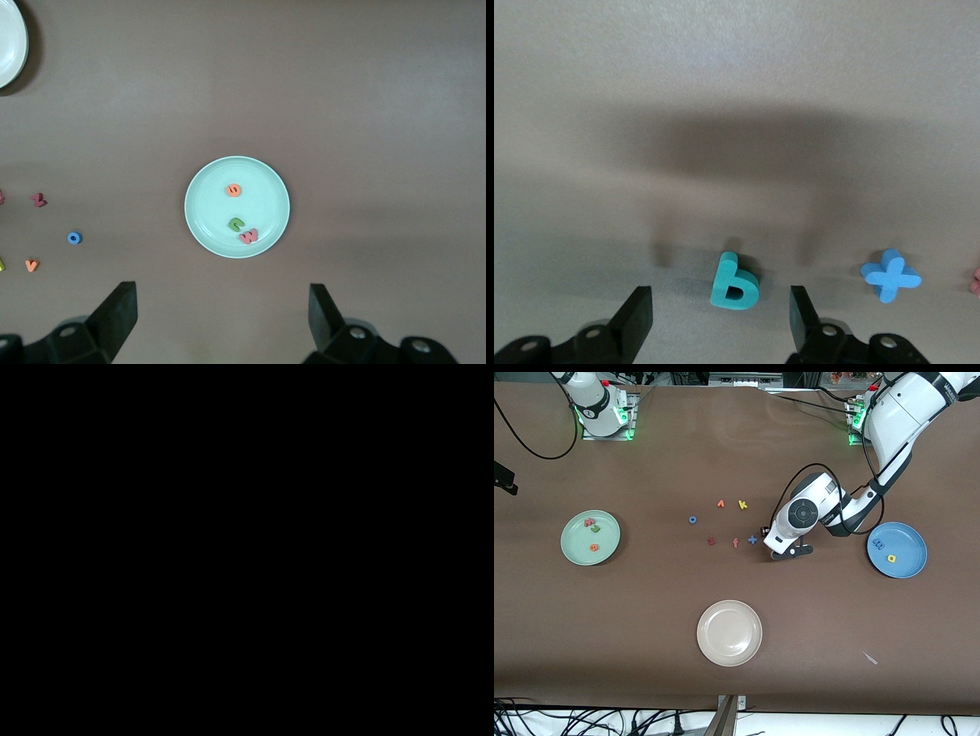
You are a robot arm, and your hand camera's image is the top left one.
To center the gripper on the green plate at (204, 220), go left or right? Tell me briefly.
Going by the photo, left.
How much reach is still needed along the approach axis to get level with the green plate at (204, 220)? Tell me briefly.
Looks like 41.0 cm.
